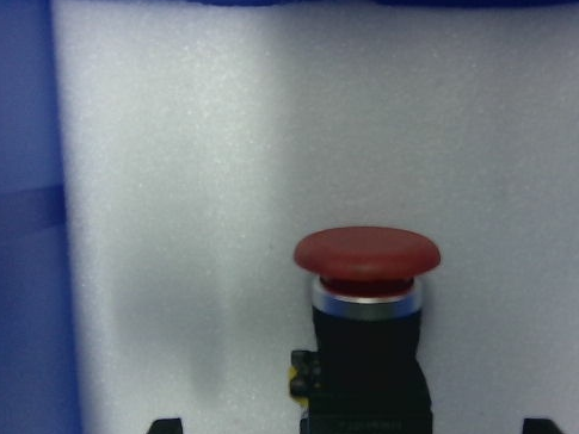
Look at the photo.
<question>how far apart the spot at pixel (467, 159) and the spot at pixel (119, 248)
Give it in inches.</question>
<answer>4.2</answer>
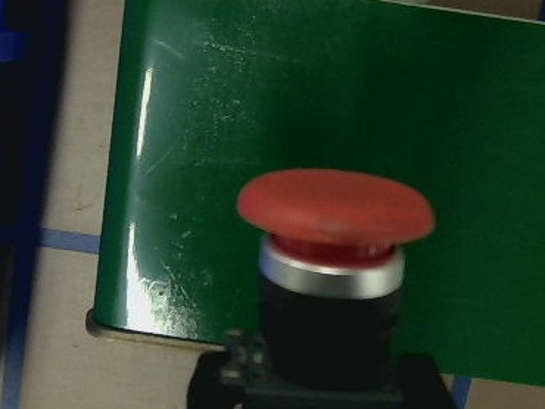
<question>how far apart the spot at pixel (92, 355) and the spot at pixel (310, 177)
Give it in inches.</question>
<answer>10.1</answer>
